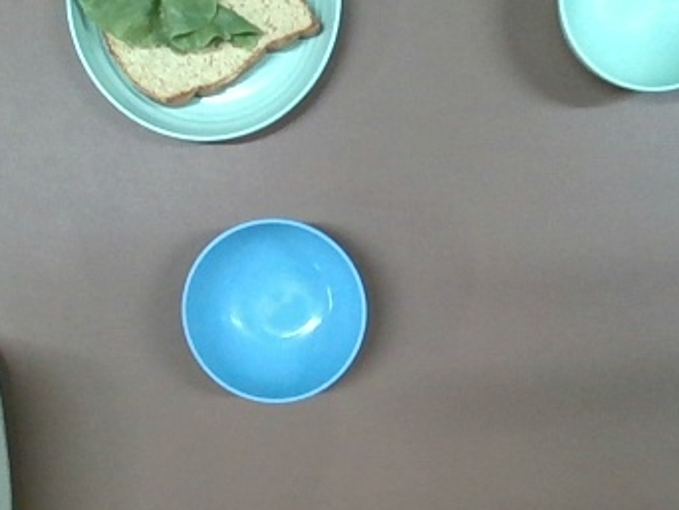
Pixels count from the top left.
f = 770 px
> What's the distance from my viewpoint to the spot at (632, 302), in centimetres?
Roughly 60.6cm.
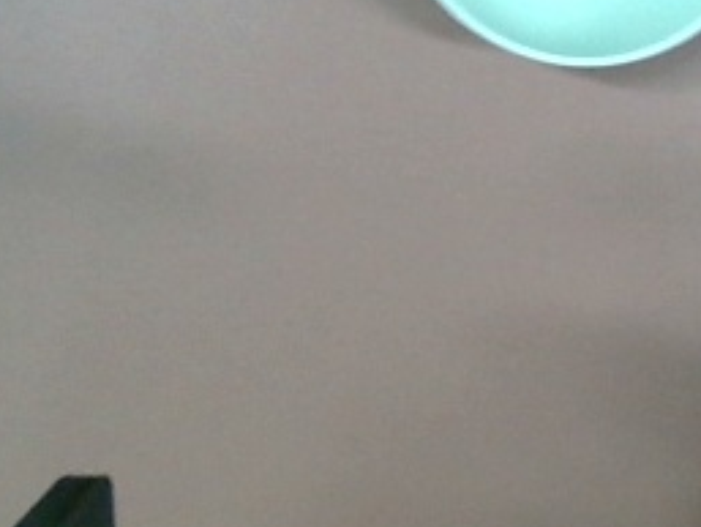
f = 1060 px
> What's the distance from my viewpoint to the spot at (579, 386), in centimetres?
Roughly 43.6cm.
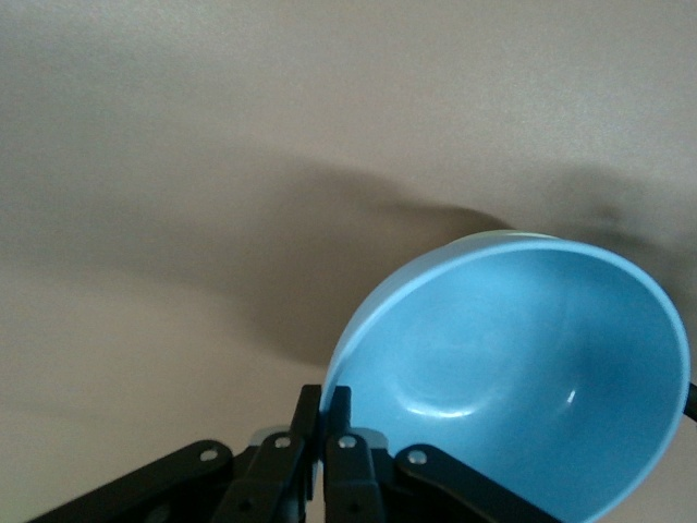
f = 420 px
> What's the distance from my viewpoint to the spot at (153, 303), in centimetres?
Roughly 28.0cm.
